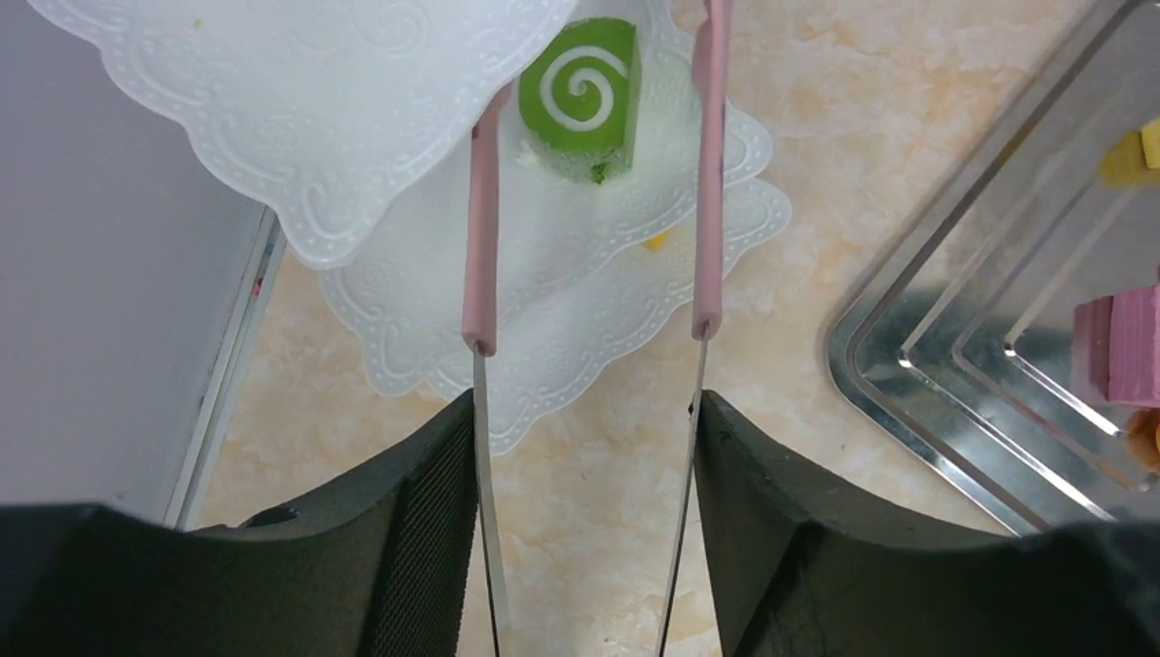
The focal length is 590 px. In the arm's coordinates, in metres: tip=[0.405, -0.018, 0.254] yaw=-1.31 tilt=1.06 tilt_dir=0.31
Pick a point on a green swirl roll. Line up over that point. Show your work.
Green swirl roll: pixel (582, 78)
Spot straight below the gripper: (620, 427)
Error right in the image ≈ -0.008 m
Error up in the image ≈ 0.132 m
Image right, in the arm's axes = (cos(yaw), sin(yaw)) = (cos(-1.31), sin(-1.31)) = (0.258, -0.966)
Image up, in the arm's axes = (-sin(yaw), cos(yaw)) = (0.966, 0.258)
Move = error right · image right + error up · image up = -0.008 · (0.258, -0.966) + 0.132 · (0.966, 0.258) = (0.125, 0.042) m
Target = tip + move = (0.405, -0.018) + (0.125, 0.042) = (0.530, 0.024) m
Length of the move = √(0.125² + 0.042²) = 0.132 m
Lined up to begin with (within 0.02 m)? 0.132 ≥ 0.02, so no
